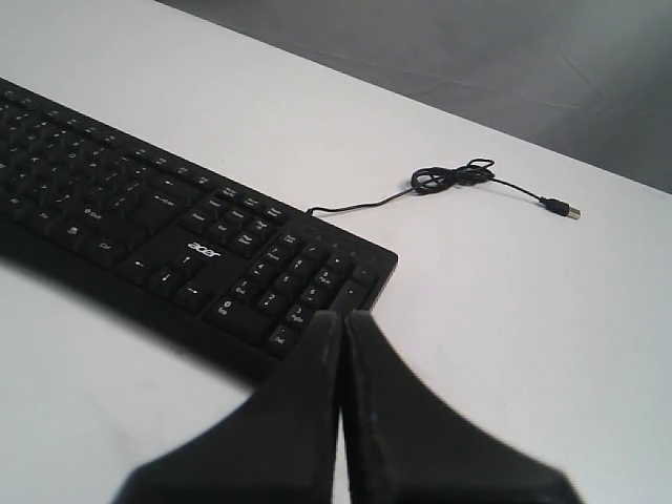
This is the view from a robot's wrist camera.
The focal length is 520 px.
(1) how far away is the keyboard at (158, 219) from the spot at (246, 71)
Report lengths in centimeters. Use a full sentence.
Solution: The keyboard at (158, 219) lies at a distance from the spot at (246, 71) of about 34.0 cm.
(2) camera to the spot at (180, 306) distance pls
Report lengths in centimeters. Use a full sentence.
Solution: Looking through the camera, the spot at (180, 306) is about 29.9 cm away.
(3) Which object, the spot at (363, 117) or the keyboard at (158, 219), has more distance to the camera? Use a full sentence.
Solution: Looking at the spot at (363, 117) and the keyboard at (158, 219), the one further back is the spot at (363, 117).
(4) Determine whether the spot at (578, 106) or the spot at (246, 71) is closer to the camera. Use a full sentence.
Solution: Looking at the spot at (578, 106) and the spot at (246, 71), what sits nearer the lens is the spot at (246, 71).
